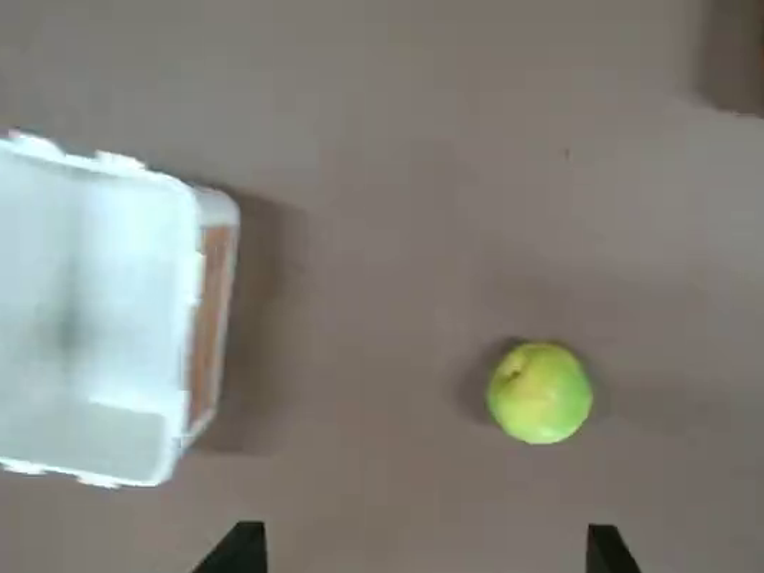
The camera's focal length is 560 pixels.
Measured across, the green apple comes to 83 mm.
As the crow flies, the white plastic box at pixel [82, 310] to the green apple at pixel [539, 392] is 378 mm.
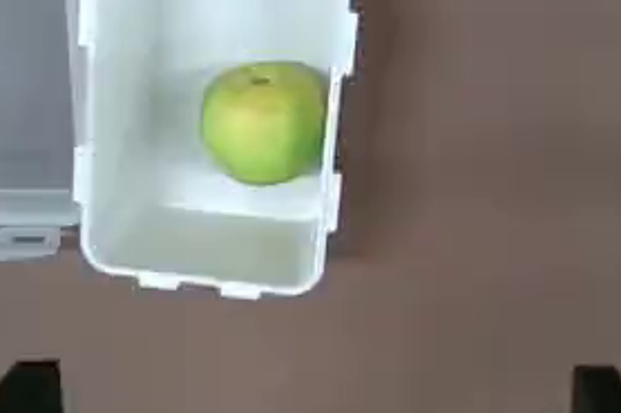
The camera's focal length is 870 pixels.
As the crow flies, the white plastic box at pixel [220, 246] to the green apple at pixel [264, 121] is 121 mm.
